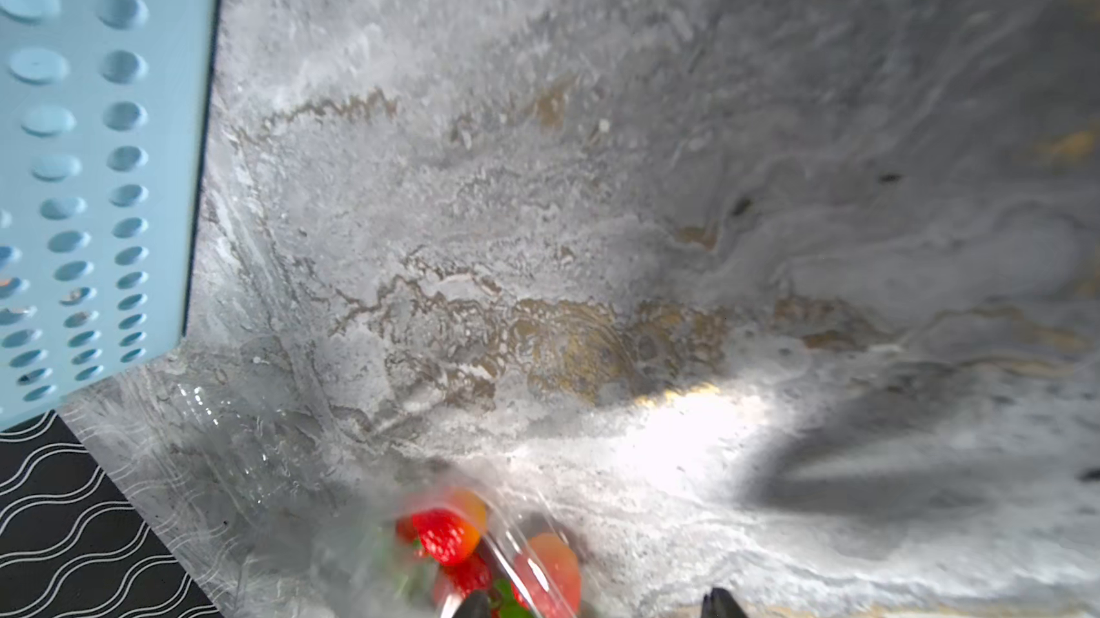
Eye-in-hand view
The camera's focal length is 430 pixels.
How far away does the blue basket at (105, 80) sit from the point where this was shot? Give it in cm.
11.4 centimeters
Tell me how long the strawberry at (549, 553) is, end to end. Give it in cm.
3.3 centimeters
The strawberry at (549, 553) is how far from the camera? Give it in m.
0.156 meters
